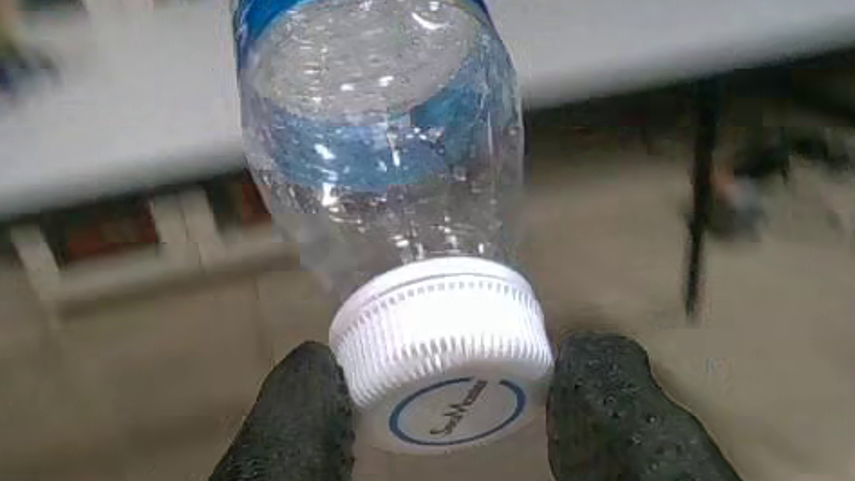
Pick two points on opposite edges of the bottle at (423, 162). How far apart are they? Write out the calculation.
True span ≈ 4.7 cm
Opposite edges: (259, 183), (521, 150)
Apparent span = √((521 − 259)² + (183 − 150)²) = 264 px
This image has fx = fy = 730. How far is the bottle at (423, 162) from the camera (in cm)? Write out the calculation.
Distance from the camera = focal length × true span ÷ apparent span = 730 × 4.7 ÷ 264 = 13.0 cm
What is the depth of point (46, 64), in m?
0.62
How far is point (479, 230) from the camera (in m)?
0.12
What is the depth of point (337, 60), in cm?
12.4
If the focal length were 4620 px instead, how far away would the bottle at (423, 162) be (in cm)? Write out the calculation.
Distance from the camera = focal length × true span ÷ apparent span = 4620 × 4.7 ÷ 264 = 82.2 cm
